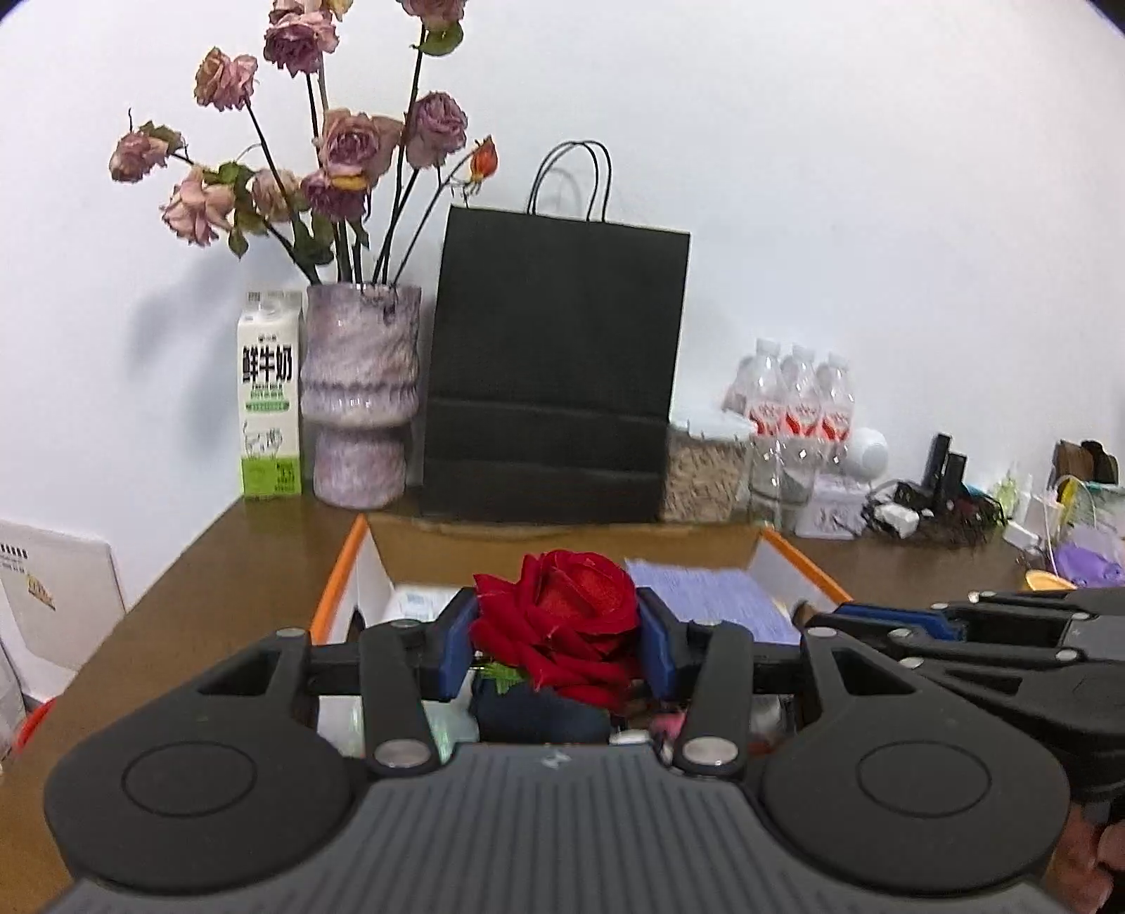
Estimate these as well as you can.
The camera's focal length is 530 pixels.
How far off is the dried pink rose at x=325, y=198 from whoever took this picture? 367 mm
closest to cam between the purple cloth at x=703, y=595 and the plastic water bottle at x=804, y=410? The purple cloth
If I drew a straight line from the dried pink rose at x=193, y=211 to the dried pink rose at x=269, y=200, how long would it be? 131 mm
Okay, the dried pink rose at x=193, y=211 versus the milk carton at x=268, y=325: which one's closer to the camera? The dried pink rose
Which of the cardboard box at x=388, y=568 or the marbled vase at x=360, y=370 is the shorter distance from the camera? The cardboard box
